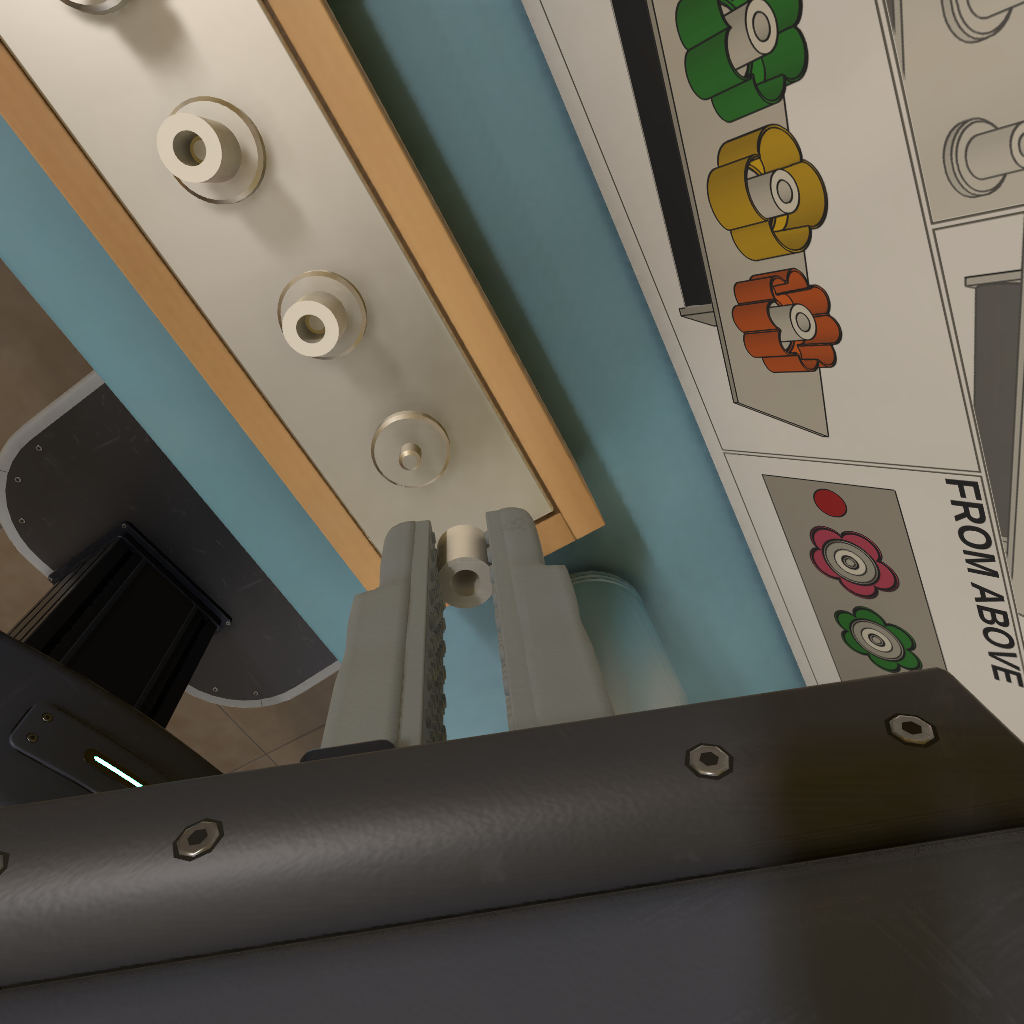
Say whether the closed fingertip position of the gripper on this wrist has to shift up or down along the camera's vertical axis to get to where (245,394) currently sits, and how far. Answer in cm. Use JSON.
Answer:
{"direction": "up", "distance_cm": 4.2}

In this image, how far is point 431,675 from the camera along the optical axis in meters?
0.111

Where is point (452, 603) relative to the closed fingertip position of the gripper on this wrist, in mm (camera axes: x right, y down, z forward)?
(-2, 11, -9)

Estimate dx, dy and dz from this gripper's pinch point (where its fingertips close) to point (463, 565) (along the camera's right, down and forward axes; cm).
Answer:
(0.1, 0.2, -1.3)

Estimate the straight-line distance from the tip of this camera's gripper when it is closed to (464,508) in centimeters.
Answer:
4.8

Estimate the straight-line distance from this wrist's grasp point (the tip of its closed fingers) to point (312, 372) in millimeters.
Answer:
69

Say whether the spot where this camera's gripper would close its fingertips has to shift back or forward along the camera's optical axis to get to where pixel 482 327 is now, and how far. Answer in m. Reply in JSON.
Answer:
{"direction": "forward", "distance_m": 0.024}

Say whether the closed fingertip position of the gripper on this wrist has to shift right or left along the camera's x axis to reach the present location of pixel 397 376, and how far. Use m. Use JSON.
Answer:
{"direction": "left", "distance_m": 0.020}

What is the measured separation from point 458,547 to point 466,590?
10 mm

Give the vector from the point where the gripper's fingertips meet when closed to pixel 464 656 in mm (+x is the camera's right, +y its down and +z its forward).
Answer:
(-9, 52, 133)

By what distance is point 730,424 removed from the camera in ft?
0.792

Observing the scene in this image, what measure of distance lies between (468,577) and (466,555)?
0.040 ft

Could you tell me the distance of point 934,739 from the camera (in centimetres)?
6.8

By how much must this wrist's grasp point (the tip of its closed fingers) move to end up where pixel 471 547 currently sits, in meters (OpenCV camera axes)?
(0.002, -0.002, -0.009)

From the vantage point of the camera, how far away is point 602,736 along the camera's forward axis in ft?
0.241

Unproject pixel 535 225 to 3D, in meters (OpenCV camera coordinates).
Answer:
(0.008, -0.093, 0.226)

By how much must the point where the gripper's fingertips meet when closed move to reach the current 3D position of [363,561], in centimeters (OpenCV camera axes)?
(-3.5, 0.6, 5.1)

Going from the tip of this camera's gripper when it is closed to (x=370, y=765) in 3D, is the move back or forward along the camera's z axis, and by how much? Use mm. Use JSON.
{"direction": "back", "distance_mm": 90}

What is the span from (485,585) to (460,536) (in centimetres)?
1.3

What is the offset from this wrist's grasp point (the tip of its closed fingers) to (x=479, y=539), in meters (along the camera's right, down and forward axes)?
(0.004, -0.003, -0.004)
